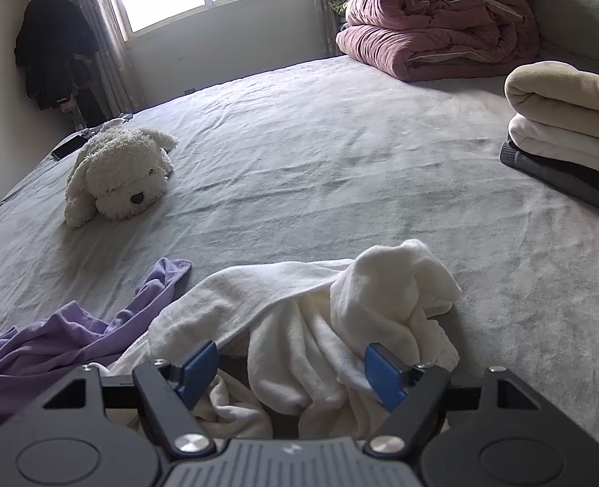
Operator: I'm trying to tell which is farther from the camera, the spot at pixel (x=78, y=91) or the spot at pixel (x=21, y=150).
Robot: I'd go with the spot at pixel (x=78, y=91).
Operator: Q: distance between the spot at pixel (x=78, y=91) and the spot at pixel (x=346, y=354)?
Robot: Best guess: 9 feet.
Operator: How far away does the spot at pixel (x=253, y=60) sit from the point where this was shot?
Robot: Depth: 7 feet.
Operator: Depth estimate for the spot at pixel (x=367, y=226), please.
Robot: That's 1 foot.
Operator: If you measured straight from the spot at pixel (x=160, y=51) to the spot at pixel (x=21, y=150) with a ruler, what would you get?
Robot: ~4 feet
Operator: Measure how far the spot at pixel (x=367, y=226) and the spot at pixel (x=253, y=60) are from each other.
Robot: ~8 feet
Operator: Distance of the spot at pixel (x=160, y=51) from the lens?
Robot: The depth is 7 feet.
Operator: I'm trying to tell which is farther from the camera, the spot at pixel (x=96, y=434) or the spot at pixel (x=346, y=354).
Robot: That would be the spot at pixel (x=346, y=354).
